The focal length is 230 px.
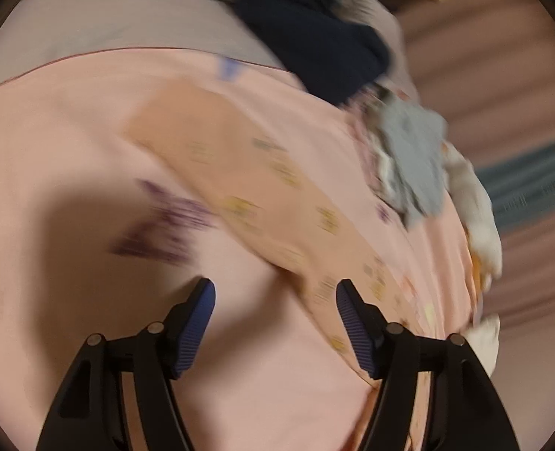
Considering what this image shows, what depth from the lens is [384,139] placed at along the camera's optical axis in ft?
0.927

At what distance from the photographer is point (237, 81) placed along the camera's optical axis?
7.03 inches

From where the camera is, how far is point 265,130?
7.33 inches

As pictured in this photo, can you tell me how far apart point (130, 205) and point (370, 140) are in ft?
0.999

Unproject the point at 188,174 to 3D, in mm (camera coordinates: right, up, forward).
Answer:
(-53, 31, 127)

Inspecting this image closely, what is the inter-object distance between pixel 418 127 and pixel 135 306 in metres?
0.467

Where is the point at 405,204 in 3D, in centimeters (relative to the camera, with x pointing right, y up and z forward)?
(20.5, 3.3, 32.6)

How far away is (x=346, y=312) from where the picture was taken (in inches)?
3.87

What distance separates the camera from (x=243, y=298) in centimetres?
13.2

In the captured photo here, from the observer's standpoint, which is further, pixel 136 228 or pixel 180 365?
pixel 136 228

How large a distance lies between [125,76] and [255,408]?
0.788 ft

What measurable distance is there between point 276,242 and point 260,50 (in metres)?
0.236

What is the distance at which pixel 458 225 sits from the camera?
424 millimetres

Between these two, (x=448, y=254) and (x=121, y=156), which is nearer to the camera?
(x=121, y=156)

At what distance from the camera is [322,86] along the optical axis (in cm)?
23.5

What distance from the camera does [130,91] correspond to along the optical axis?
10.9 cm

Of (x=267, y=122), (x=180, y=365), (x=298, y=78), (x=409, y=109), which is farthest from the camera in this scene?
(x=409, y=109)

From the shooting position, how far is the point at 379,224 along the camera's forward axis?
0.286m

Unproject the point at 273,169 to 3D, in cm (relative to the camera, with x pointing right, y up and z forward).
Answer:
(-0.3, 4.4, 17.9)

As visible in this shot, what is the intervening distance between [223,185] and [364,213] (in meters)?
0.186

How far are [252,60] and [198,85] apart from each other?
0.310 ft

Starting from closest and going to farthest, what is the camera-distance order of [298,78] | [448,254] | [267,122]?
[267,122] → [298,78] → [448,254]

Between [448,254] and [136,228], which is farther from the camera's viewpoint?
[448,254]
